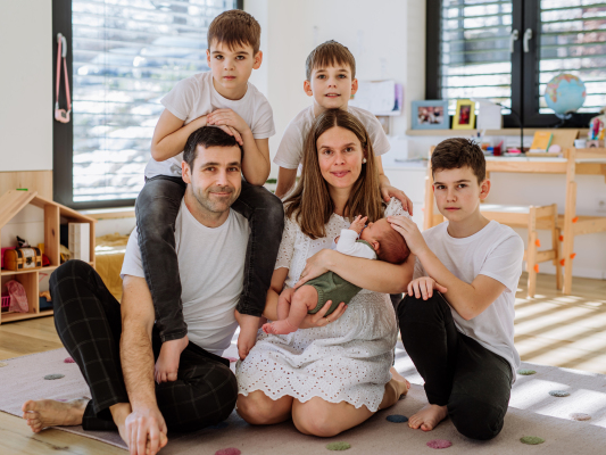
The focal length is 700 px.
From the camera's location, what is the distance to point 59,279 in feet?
5.98

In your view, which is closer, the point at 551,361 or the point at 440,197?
the point at 440,197

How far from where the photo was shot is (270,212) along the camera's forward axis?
2.00m

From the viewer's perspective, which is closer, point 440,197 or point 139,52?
point 440,197

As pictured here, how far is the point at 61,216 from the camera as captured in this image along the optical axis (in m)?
3.79

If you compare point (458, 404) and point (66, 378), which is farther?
point (66, 378)

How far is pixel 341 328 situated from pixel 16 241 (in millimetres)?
2239

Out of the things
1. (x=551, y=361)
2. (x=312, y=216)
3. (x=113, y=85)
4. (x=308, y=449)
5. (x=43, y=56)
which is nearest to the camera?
(x=308, y=449)

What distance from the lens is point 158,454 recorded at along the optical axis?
5.66 ft

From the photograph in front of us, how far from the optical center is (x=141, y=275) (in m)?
1.88

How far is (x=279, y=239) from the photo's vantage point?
2.00 metres

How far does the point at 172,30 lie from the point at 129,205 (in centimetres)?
126

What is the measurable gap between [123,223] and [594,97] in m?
3.08

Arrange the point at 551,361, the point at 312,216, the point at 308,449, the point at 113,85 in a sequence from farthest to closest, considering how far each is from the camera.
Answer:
the point at 113,85
the point at 551,361
the point at 312,216
the point at 308,449

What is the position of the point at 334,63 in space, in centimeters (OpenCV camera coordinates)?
(11, -57, 242)

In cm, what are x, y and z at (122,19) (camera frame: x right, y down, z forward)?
(-116, -133, 445)

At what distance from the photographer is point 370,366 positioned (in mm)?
1905

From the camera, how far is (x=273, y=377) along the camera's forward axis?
187 centimetres

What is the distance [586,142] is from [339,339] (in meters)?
2.89

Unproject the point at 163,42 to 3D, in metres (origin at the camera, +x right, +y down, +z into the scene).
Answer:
(-0.95, -1.26, 4.73)

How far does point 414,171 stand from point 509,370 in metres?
2.91

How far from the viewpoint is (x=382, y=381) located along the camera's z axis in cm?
199

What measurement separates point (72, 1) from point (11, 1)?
592 mm
